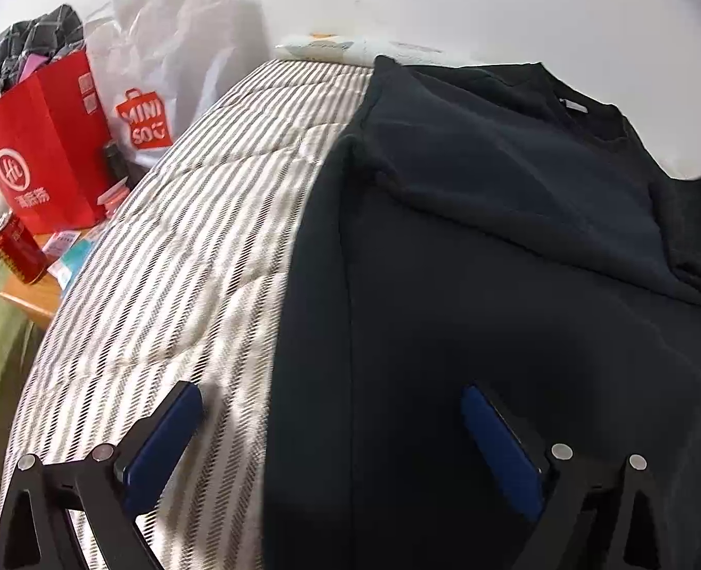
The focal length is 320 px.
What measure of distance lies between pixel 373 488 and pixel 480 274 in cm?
10.2

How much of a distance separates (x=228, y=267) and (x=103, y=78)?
39.3 cm

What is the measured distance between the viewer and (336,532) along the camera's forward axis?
0.077m

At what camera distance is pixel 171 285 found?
0.131m

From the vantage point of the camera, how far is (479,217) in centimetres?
15.5

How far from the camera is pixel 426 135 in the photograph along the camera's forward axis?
0.169 m

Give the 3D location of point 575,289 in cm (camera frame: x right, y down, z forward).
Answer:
(12.2, 0.1, 14.1)

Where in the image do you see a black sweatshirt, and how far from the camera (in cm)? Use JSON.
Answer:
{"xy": [493, 246], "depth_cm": 15.1}

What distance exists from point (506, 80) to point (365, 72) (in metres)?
0.172

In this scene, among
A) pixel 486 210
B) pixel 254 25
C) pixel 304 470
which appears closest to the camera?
pixel 304 470

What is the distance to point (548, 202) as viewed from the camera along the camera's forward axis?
0.156 m

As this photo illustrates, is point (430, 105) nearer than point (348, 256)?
No

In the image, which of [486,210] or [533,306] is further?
[486,210]

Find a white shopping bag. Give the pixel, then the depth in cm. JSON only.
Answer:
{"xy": [158, 91], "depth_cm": 29.0}

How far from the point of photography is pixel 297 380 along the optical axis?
10.2cm

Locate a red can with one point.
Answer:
(19,248)

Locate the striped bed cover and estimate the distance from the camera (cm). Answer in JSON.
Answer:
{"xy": [173, 272], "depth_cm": 13.5}

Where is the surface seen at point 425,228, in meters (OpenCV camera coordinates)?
(0.037, -0.028, 0.153)

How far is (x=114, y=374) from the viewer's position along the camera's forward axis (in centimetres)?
10.2

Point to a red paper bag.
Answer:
(50, 163)

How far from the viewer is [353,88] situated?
28.5 centimetres

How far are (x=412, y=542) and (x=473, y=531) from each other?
2.3cm

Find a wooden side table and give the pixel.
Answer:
(29, 297)
